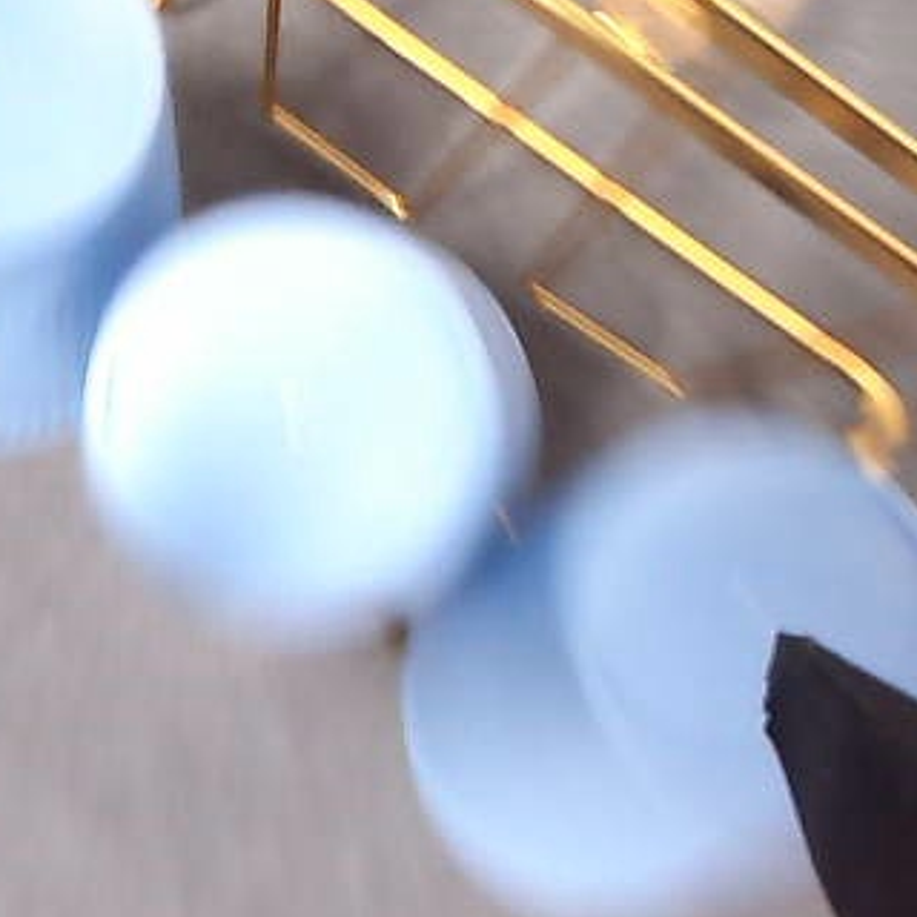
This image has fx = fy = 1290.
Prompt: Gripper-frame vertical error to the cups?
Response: 0.005 m up

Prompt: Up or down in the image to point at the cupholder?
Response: up

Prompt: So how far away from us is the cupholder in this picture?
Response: 0.157 m

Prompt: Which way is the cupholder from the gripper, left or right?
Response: right

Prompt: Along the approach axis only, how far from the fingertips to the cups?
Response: 0.057 m

